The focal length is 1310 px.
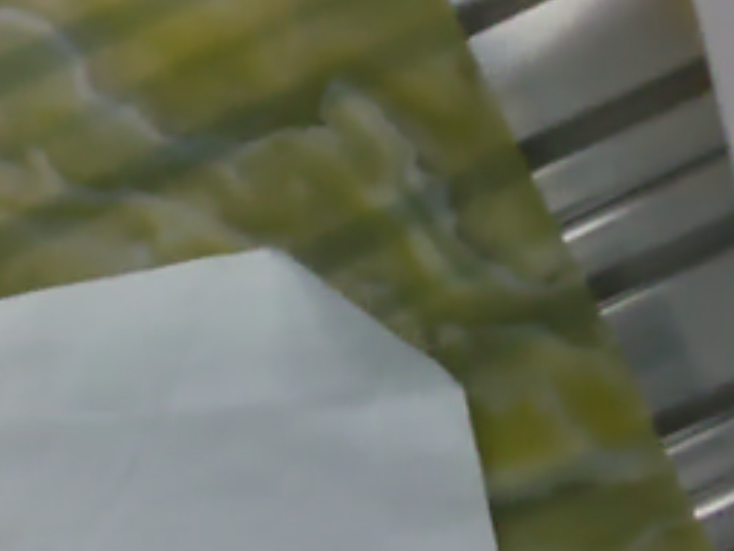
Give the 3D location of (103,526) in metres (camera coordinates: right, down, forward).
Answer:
(-0.068, 0.065, 0.338)

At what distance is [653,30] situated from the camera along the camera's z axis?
1.174 ft

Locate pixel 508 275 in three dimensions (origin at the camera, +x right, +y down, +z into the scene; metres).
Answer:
(0.037, 0.000, 0.351)

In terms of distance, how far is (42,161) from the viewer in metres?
0.339

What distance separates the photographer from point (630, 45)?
0.357 m

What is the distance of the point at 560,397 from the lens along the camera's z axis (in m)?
0.351

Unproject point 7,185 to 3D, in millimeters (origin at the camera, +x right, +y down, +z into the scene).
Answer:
(-94, -24, 338)

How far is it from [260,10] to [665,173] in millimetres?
115

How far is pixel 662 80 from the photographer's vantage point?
35.8 cm

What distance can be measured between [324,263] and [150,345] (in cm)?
5.1

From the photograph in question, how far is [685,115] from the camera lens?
358 millimetres

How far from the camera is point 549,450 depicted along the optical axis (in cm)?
35.1

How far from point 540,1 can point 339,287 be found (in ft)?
0.304

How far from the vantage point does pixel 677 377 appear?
1.168ft

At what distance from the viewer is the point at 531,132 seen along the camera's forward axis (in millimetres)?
354

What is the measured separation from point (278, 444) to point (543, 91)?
0.381ft

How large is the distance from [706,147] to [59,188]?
0.559ft

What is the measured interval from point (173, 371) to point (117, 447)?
24 millimetres
